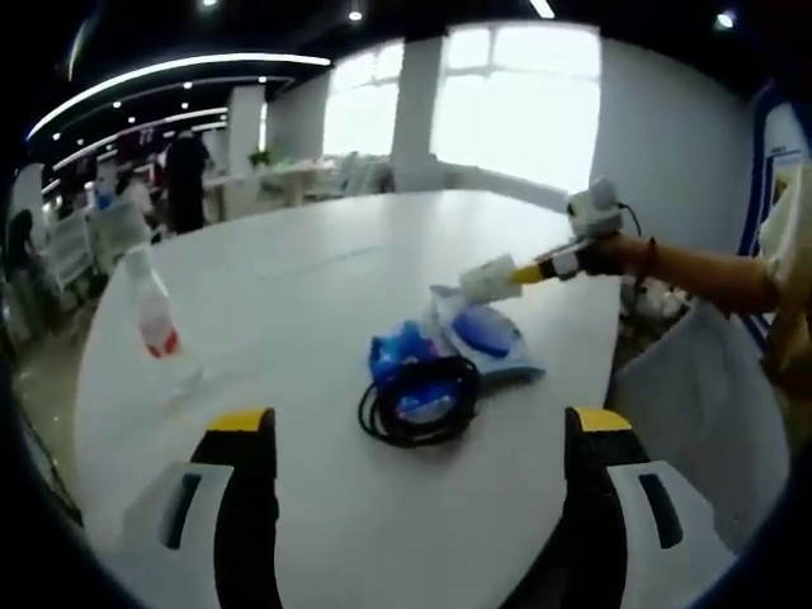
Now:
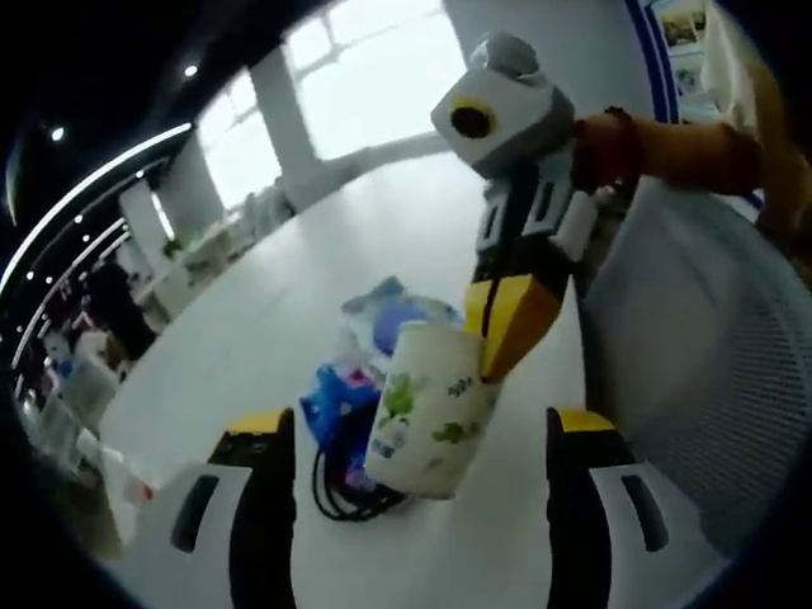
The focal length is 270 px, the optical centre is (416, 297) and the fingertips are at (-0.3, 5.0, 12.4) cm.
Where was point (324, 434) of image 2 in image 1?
[381, 374]
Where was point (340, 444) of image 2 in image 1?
[394, 387]
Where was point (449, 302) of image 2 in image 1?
[517, 326]
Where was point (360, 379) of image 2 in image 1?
[431, 345]
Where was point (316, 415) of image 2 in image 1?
[379, 357]
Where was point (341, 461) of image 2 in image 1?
[393, 398]
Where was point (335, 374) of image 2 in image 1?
[416, 331]
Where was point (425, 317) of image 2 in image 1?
[497, 329]
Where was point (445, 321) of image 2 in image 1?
[511, 339]
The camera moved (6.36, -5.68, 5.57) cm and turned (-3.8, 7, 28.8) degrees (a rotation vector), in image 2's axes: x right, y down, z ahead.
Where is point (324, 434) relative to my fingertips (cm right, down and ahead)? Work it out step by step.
Same point in image 1: (381, 374)
Lens distortion: too large to triangulate
Depth by eye: about 24.0 cm
Right of the camera: about -9.5 cm
Down from the camera: about 14.0 cm
From the fingertips = (right, down, depth) - fingertips = (-9.5, 14.0, 24.0) - (-0.3, 5.0, 12.4) = (-9.2, 9.0, 11.6) cm
Is that point where the fingertips would close? no
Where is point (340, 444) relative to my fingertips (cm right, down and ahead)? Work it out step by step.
Same point in image 1: (394, 387)
Lens distortion: too large to triangulate
Depth by eye: about 21.8 cm
Right of the camera: about -7.1 cm
Down from the camera: about 13.7 cm
From the fingertips = (right, down, depth) - fingertips = (-7.1, 13.7, 21.8) - (-0.3, 5.0, 12.4) = (-6.8, 8.7, 9.4) cm
Is that point where the fingertips would close? no
